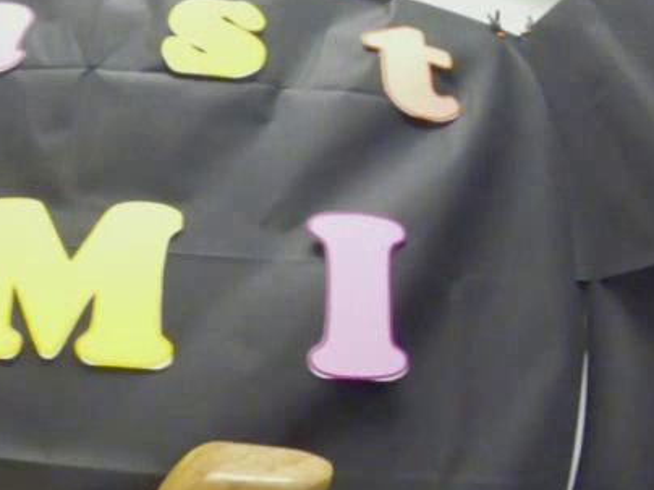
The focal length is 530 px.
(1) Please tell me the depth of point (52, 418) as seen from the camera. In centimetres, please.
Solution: 63.8 centimetres
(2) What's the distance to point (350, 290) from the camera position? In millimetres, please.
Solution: 826 millimetres
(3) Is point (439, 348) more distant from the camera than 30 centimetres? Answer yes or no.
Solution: yes
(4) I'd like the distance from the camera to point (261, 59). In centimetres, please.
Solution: 95.5 centimetres
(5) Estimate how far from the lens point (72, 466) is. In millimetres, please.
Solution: 621 millimetres
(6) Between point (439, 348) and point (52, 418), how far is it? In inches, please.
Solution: 24.7 inches
